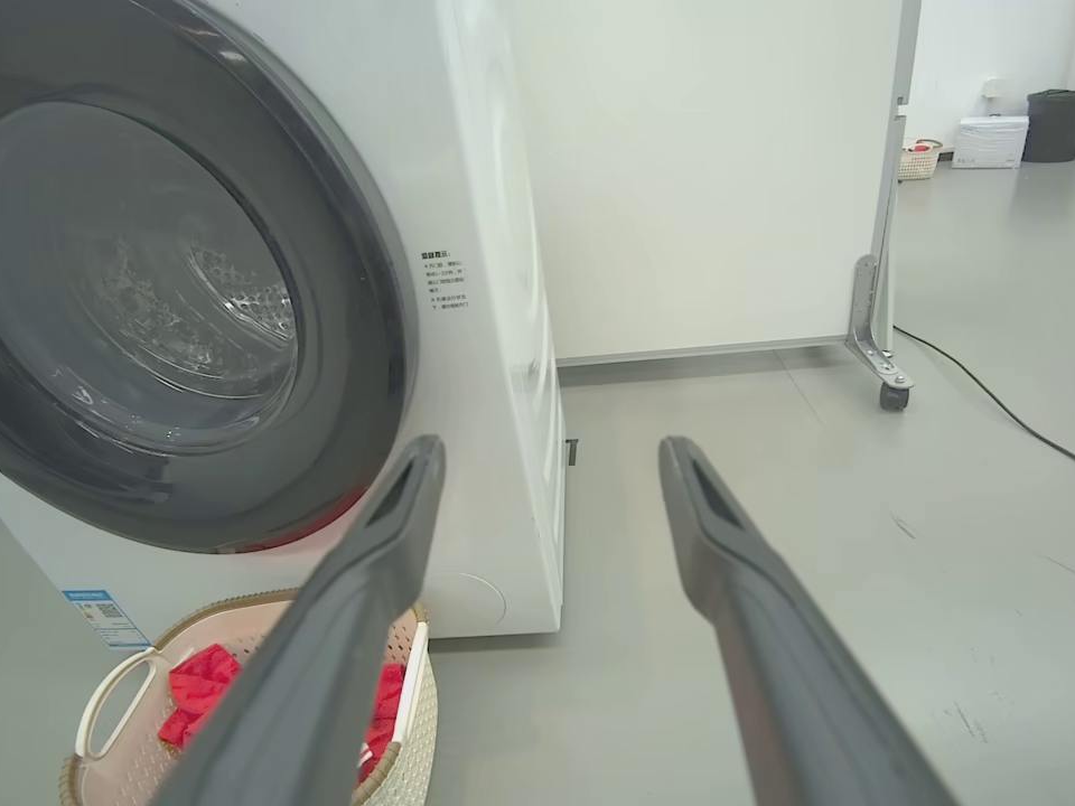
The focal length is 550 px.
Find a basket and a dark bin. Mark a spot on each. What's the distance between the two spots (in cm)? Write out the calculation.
Basket: at (114, 774), depth ~ 43.7 cm
Dark bin: at (1061, 108), depth ~ 210.3 cm
Offset across the image ~ 296.2 cm
Depth offset = 210.3 - 43.7 = 166.6 cm
Distance = sqrt(offset across the image**2 + depth offset**2) = sqrt(296.2**2 + 166.6**2) = 339.8 cm
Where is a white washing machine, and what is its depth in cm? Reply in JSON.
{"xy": [175, 203], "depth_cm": 41.2}
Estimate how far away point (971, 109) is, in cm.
241.7
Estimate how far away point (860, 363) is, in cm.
109.5
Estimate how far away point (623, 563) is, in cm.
73.0
